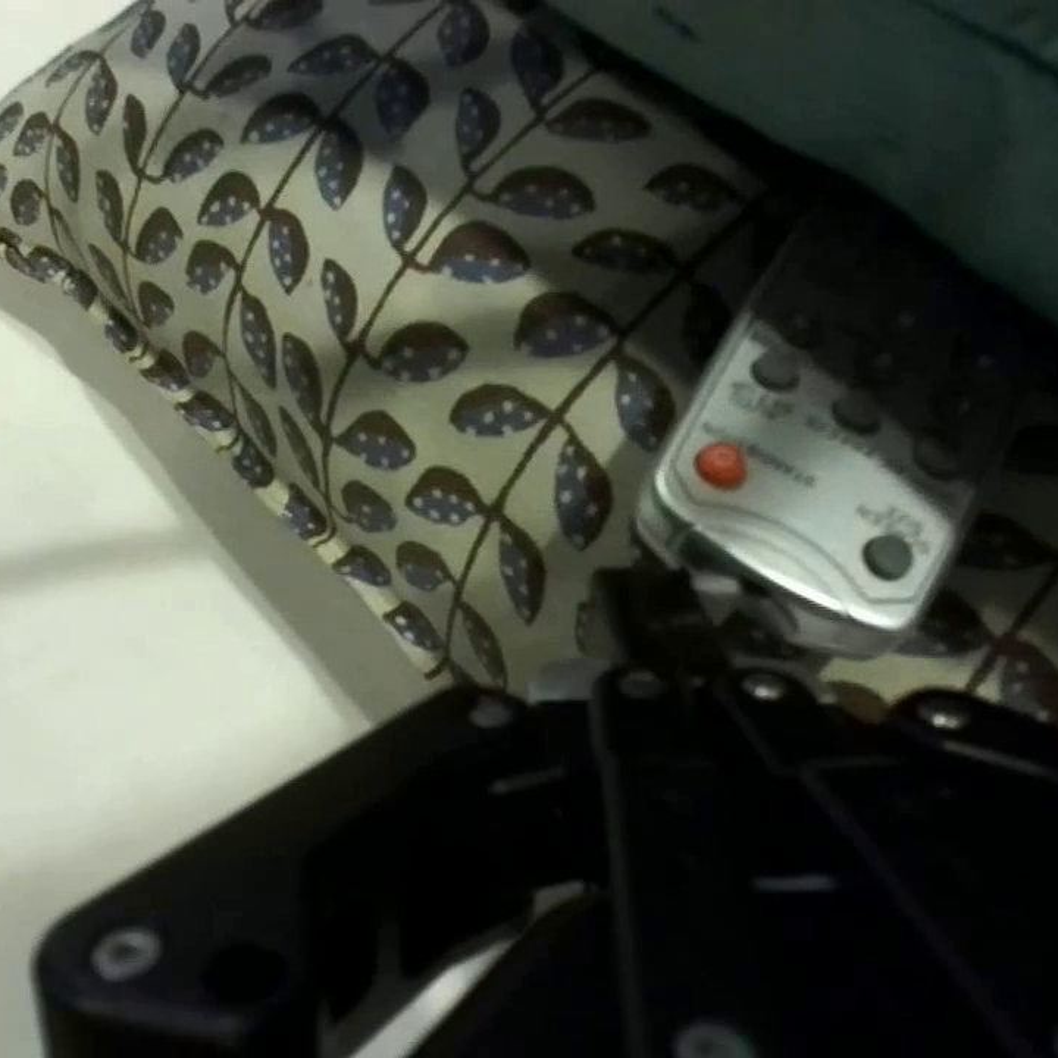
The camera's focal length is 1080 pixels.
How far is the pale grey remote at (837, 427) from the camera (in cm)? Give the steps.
Physical span ≈ 4.8 cm
Edge pixels: (715, 358), (973, 505)
Apparent span = √((973 − 715)² + (505 − 358)²) = 297 px
Depth = focal length × physical span ÷ apparent span = 1080 × 4.8 ÷ 297 = 17.5 cm
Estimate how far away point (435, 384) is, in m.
0.23
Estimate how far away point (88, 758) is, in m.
0.30
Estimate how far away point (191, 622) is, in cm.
31.8
